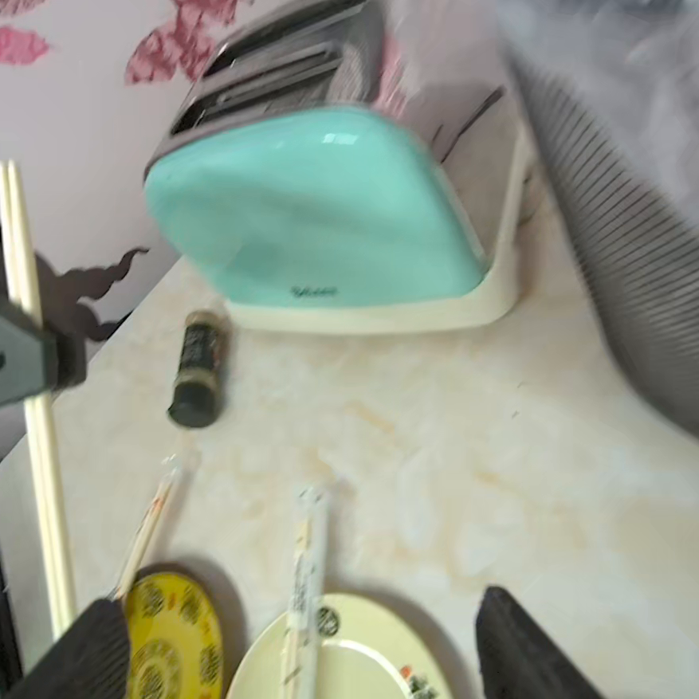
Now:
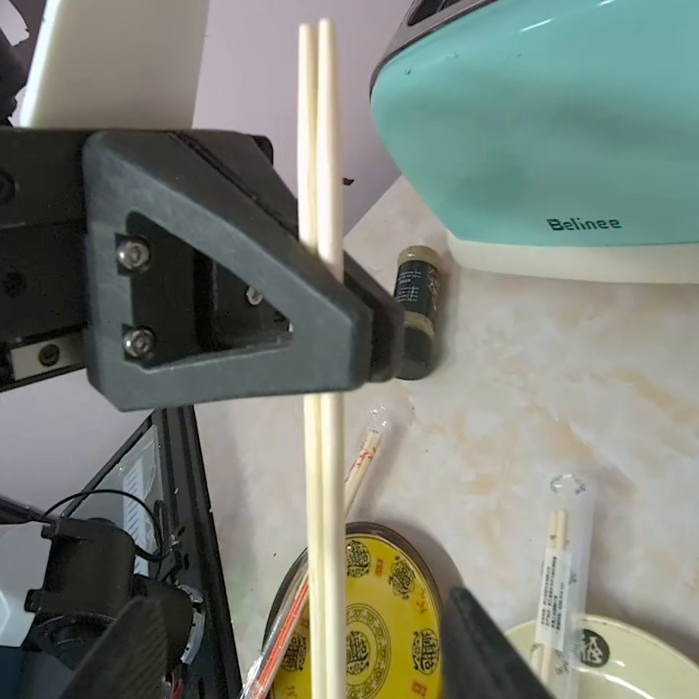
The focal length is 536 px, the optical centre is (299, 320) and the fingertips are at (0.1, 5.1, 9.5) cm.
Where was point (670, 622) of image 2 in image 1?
[378, 587]
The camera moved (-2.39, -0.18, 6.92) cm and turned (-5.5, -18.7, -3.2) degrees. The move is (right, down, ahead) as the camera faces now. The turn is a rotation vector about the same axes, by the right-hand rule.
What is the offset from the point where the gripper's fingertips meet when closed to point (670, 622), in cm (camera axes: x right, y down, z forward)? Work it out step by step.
Match in image 1: (378, 587)
Lens distortion: small
Without the rotation = (378, 587) rotated by (5.5, 18.7, 3.2) degrees = (549, 558)
Disparity in x = 549 - 670 = -121 px
Pixels from centre = 549 - 299 = 250 px
Depth = (focal length * move right - pixels from centre * move ahead) / disparity = (536 * (-2.39) - 250 * 6.92) / (-121) = (-1281.04 - 1730) / (-121) = -3011.04 / (-121) = 24.9 cm
Right of the camera ~ 17.3 cm
Down from the camera ~ 13.1 cm
Offset = (right, down, depth) - fingertips = (17.3, 13.1, 24.9) - (0.1, 5.1, 9.5) = (17.2, 8.0, 15.4) cm
Between the fingers? no
